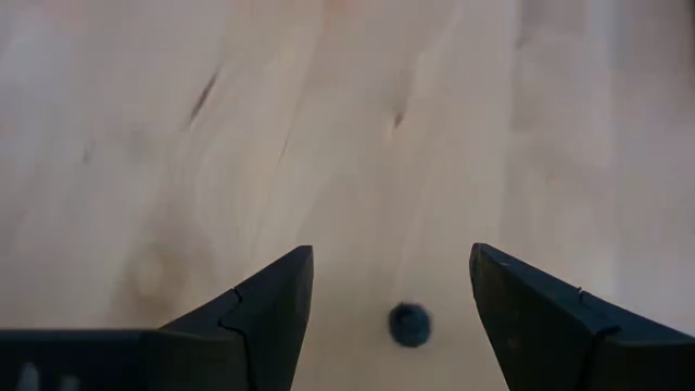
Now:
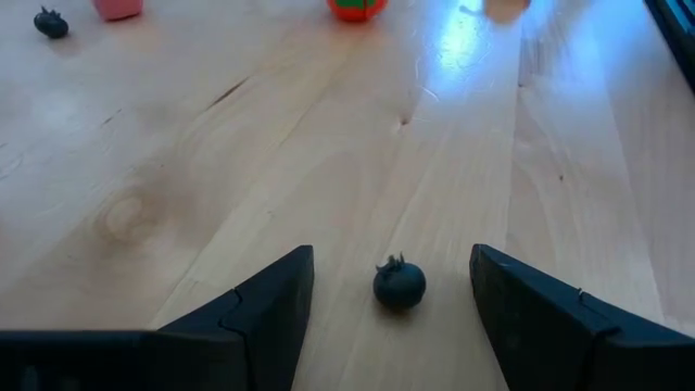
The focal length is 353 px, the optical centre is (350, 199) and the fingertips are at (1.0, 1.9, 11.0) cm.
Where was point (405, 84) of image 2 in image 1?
[395, 63]
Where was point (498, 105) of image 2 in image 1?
[494, 79]
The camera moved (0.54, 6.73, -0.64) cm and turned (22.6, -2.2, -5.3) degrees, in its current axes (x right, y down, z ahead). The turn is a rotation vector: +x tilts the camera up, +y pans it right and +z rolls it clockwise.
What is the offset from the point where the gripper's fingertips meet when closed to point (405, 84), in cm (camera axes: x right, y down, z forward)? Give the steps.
Same point in image 1: (395, 63)
Lens distortion: small
Without the rotation = (395, 63) rotated by (-22.6, 2.2, 5.3) degrees = (411, 213)
Shift in y = 213 − 84 = 129 px
Pixels from centre = 213 − 199 = 14 px
Depth = (focal length × move down − pixels from centre × move ahead) ÷ shift = (353 × 6.73 − 14 × (-0.64)) ÷ 129 = (2375.69 − (-8.96)) ÷ 129 = 2384.65 ÷ 129 = 18.5 cm
Right of the camera = (x − centre x) × depth ÷ focal length = (405 − 350) × 18.5 ÷ 353 = 2.9 cm
Down from the camera = (y − centre y) × depth ÷ focal length = (84 − 199) × 18.5 ÷ 353 = -6.0 cm
From the fingertips = (right, down, depth) − fingertips = (2.9, -6.0, 18.5) − (1.0, 1.9, 11.0) = (1.9, -7.9, 7.5) cm
Between the fingers? no
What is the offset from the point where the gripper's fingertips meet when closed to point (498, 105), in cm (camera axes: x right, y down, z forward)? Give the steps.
Same point in image 1: (494, 79)
Lens distortion: small
Without the rotation = (494, 79) rotated by (-22.6, 2.2, 5.3) degrees = (507, 236)
Shift in y = 236 − 105 = 131 px
Pixels from centre = 236 − 199 = 37 px
Depth = (focal length × move down − pixels from centre × move ahead) ÷ shift = (353 × 6.73 − 37 × (-0.64)) ÷ 131 = (2375.69 − (-23.68)) ÷ 131 = 2399.37 ÷ 131 = 18.3 cm
Right of the camera = (x − centre x) × depth ÷ focal length = (498 − 350) × 18.3 ÷ 353 = 7.7 cm
Down from the camera = (y − centre y) × depth ÷ focal length = (105 − 199) × 18.3 ÷ 353 = -4.9 cm
From the fingertips = (right, down, depth) − fingertips = (7.7, -4.9, 18.3) − (1.0, 1.9, 11.0) = (6.7, -6.8, 7.3) cm
Between the fingers? no
